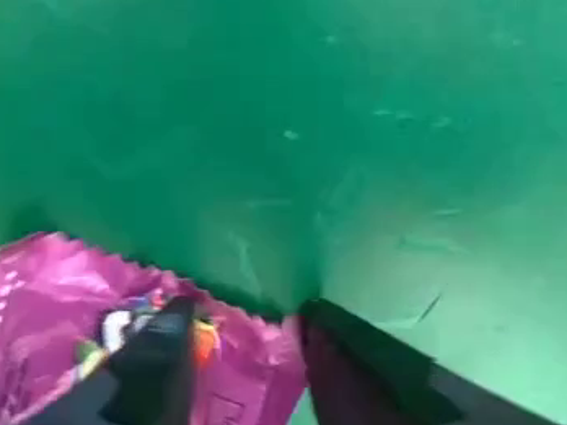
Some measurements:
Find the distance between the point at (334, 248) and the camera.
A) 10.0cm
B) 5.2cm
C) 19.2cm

A

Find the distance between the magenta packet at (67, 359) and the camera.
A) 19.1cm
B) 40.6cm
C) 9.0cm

C

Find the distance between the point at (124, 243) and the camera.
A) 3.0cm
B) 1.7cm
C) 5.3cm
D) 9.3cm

D

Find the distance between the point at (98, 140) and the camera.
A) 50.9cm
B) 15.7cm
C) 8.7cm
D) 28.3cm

C

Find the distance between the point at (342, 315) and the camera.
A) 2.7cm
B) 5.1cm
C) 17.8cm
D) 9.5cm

D

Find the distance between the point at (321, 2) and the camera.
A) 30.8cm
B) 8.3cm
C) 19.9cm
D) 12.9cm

B

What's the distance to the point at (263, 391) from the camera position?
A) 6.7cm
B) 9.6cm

B

